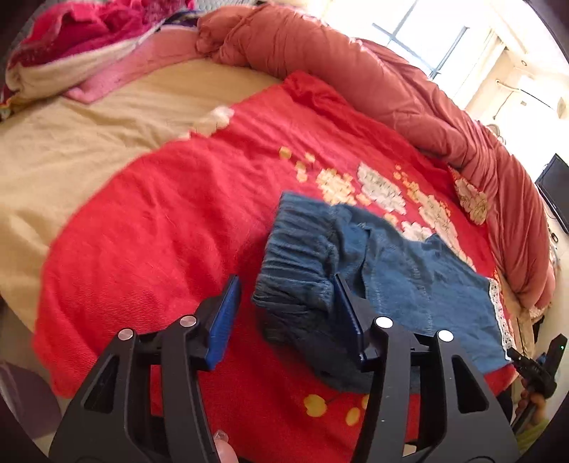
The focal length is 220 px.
Depth to the spot at (x=221, y=203), please. Give it in millimeters.
That's 174 millimeters.

How far is the spot at (x=328, y=52) located from the spot at (x=112, y=306)? Give it in millimeters.
Straight line: 665 millimeters.

Give me the range from the camera to the spot at (x=123, y=313). Give it in millimeters.
87 millimeters.

